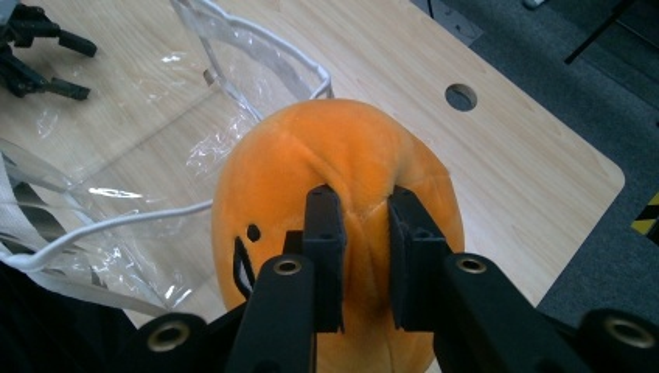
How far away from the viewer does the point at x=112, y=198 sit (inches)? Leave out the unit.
16.0
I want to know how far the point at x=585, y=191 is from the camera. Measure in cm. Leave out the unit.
46.8
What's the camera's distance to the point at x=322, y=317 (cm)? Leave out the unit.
7.9
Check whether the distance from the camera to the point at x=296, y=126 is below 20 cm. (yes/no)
Yes.
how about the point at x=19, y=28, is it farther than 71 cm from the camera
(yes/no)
No.
